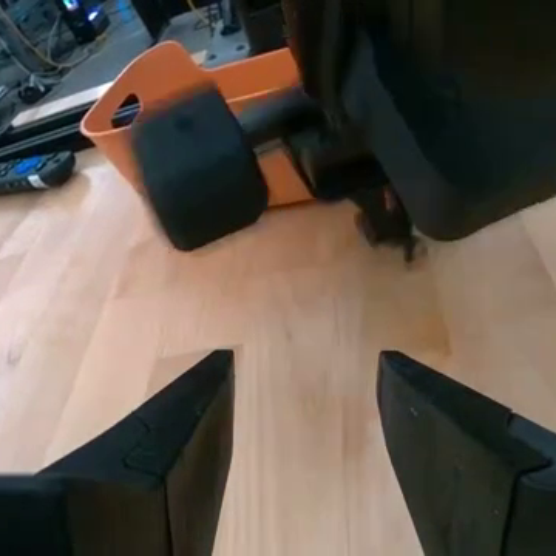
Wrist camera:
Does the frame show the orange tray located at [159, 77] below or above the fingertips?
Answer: above
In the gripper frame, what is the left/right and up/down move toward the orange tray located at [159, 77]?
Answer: left: 9.4 cm; up: 7.2 cm
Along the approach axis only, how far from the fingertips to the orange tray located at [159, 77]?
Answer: 30.3 cm
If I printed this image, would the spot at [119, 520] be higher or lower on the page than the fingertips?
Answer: lower
